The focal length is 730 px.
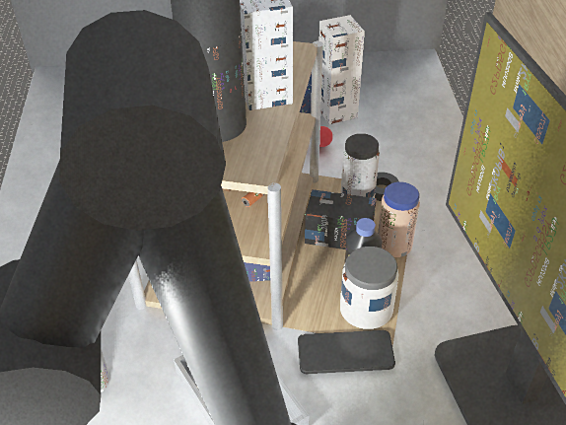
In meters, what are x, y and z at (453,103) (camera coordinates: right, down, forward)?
(0.382, -0.246, 1.633)

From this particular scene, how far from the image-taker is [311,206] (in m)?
1.286

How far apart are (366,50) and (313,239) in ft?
2.172

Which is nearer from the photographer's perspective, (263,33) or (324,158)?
(263,33)

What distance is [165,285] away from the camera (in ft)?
1.752

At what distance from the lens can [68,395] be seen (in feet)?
1.749

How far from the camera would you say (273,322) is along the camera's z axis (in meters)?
1.179

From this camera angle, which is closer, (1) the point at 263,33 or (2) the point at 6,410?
(2) the point at 6,410

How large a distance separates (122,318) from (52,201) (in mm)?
768

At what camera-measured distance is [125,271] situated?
51.2cm

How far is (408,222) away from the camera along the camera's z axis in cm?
123.4

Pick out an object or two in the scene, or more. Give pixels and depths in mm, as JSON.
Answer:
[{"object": "box", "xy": [341, 68], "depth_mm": 1488}, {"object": "jar", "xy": [360, 166], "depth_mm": 1290}]

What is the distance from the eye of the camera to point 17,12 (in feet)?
5.402

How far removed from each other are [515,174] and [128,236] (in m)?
0.626

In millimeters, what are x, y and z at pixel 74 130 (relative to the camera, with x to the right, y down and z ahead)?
(-114, -45, 404)

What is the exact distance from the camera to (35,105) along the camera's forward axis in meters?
1.637

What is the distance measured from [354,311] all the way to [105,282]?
0.709m
